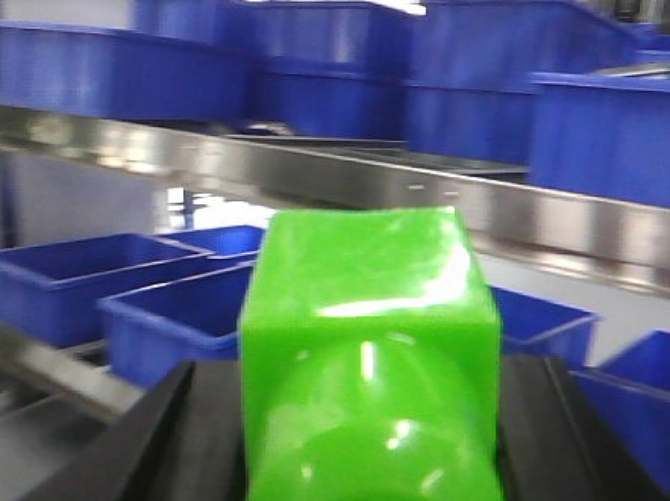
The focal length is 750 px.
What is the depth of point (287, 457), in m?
0.085
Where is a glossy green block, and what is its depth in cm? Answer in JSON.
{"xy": [370, 379], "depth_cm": 8.8}
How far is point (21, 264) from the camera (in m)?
2.299
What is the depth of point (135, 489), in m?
0.085
